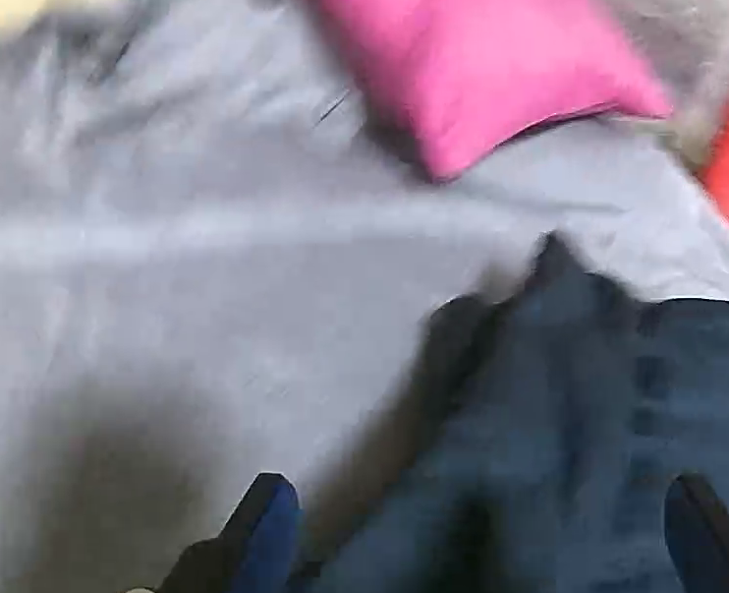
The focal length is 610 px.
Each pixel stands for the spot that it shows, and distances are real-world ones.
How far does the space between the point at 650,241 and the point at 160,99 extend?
1.552 ft

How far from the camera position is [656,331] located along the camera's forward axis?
29.6 cm

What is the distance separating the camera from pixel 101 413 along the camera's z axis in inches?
9.12

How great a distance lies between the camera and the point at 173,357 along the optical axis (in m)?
0.266

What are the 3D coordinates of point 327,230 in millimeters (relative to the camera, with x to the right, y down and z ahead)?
(-24, -42, 382)

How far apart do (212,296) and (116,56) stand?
0.290 meters

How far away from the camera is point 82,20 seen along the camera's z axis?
432 millimetres

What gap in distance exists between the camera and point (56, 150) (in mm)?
374

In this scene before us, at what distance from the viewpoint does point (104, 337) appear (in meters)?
0.263

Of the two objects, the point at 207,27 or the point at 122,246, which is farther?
the point at 207,27

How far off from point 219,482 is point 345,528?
0.169 feet

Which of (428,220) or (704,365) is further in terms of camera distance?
(428,220)

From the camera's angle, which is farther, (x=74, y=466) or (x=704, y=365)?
(x=704, y=365)

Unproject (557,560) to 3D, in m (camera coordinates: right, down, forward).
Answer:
(0.056, 0.080, 0.163)

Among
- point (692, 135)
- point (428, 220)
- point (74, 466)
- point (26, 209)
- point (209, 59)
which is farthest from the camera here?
point (692, 135)

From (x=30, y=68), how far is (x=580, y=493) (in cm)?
47.5

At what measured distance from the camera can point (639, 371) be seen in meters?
0.259

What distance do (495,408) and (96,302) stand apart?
7.79 inches

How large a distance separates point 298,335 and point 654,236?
41.6cm

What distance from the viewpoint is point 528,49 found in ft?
1.558

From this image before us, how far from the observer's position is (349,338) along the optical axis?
0.308 m

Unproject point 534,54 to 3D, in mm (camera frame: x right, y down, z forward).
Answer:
(140, -212, 478)

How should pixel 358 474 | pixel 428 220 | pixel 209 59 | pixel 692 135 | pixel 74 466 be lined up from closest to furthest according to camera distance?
pixel 74 466 → pixel 358 474 → pixel 428 220 → pixel 209 59 → pixel 692 135
